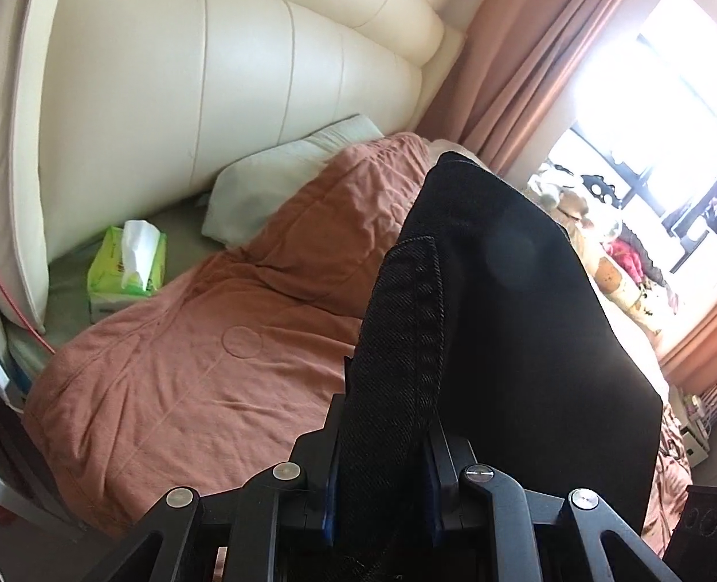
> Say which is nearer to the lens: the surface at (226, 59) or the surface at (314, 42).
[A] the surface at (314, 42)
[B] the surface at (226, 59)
[B]
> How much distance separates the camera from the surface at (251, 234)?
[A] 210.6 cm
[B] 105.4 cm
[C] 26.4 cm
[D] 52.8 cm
[D]
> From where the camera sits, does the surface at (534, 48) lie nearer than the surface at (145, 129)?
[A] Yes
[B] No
[B]
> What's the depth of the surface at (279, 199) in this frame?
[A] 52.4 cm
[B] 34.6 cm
[A]
